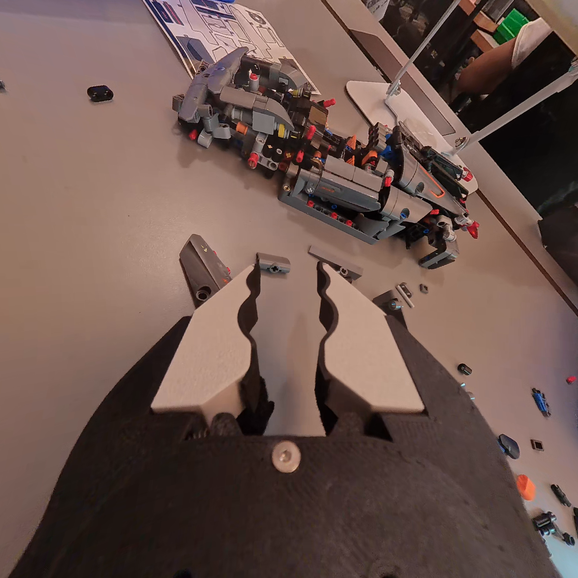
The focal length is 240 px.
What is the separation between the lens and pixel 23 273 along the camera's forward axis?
120 millimetres

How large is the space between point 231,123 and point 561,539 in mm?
425

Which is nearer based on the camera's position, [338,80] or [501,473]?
[501,473]

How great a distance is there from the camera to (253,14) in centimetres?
31.3

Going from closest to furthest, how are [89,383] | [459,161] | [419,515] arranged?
[419,515] < [89,383] < [459,161]

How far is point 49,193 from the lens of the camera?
13.8 centimetres

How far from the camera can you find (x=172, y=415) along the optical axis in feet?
0.20

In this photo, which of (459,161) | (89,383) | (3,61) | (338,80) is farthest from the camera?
(459,161)

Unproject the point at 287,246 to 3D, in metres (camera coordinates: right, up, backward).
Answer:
(-0.002, 0.034, -0.193)

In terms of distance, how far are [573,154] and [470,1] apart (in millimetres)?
924

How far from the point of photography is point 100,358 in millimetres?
120

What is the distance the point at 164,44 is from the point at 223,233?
0.20 m

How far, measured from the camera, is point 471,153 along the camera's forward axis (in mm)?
447

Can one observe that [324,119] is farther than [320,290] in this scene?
Yes

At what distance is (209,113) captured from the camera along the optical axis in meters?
0.17

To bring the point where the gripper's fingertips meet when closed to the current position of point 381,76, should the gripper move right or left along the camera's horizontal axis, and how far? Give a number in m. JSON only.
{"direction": "right", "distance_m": 0.157}

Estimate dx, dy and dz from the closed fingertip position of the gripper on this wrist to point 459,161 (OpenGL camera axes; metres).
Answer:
(0.276, 0.192, -0.242)

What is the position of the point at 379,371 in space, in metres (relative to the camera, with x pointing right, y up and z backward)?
(0.027, -0.024, -0.072)

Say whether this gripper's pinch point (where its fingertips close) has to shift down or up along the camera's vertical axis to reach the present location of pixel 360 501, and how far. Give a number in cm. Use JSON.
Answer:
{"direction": "down", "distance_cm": 5.3}

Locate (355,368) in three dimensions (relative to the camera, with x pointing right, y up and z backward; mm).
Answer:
(20, -24, -73)

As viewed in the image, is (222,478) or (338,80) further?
(338,80)

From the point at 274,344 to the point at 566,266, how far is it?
0.54 m

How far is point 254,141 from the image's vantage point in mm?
193

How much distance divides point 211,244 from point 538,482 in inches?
12.89

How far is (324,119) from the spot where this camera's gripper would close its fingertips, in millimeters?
142

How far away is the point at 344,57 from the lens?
0.38 metres

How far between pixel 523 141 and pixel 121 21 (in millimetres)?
1098
